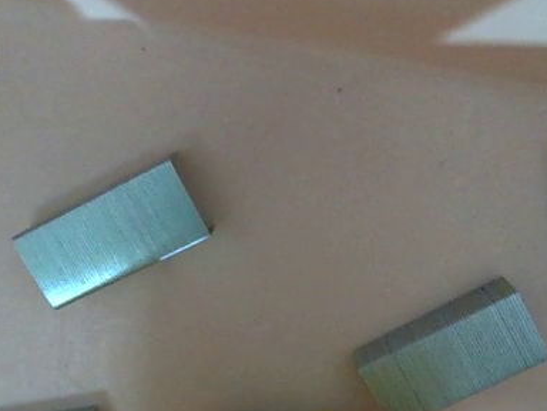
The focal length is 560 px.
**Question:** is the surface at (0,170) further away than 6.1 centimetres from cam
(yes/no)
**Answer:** yes

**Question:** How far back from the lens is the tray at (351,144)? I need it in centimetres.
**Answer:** 7.8 centimetres

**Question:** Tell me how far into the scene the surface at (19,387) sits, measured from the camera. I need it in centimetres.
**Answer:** 8.8 centimetres

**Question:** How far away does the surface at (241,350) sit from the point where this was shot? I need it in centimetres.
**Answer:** 8.6 centimetres

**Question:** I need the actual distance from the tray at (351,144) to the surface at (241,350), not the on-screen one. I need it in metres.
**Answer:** 0.036 metres

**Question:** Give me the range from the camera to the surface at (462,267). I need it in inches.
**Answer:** 3.2 inches

